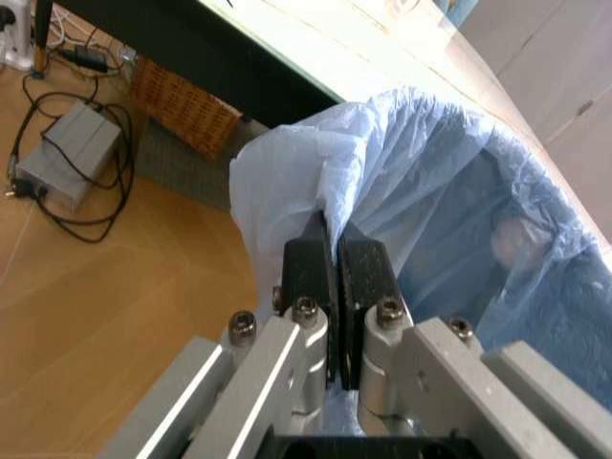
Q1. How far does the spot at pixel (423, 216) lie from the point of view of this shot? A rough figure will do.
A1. ~0.21 m

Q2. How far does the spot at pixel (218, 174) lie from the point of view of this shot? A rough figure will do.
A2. ~1.03 m

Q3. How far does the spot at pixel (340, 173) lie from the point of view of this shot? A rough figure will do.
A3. ~0.13 m

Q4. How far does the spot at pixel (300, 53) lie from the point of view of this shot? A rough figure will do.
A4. ~0.19 m

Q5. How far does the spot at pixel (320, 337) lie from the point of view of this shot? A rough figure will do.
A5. ~0.09 m

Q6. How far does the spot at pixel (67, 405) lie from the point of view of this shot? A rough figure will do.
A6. ~0.64 m

